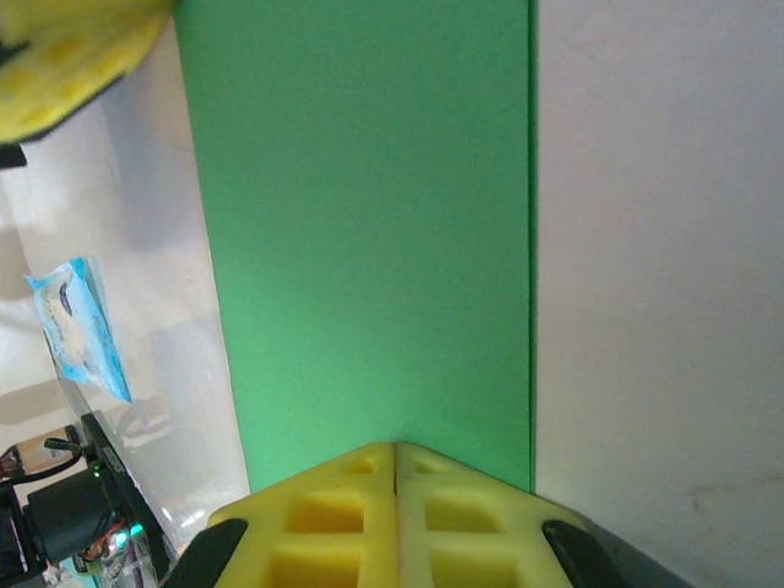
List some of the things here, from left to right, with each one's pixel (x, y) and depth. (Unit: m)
blue plastic packet: [75, 324], 0.314 m
green board: [364, 179], 0.081 m

